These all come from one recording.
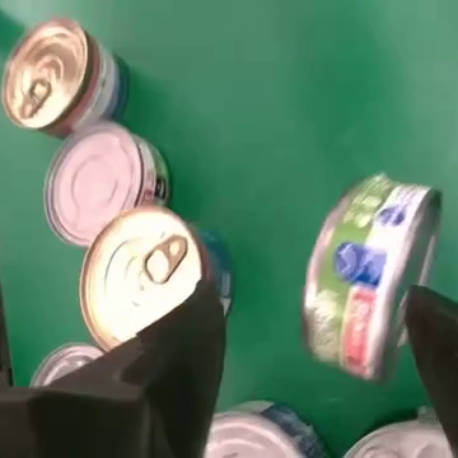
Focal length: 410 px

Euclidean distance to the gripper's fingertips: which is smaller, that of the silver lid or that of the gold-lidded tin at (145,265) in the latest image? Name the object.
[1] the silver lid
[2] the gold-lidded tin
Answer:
2
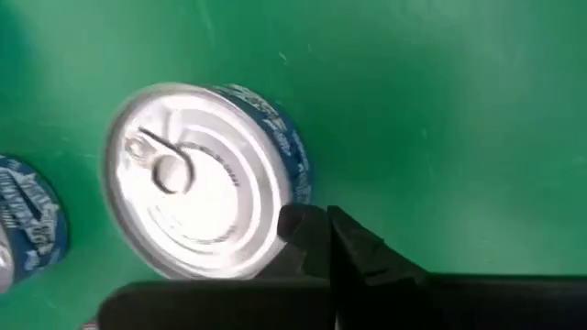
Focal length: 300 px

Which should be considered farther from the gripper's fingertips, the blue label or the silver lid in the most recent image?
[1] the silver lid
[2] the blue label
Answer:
2
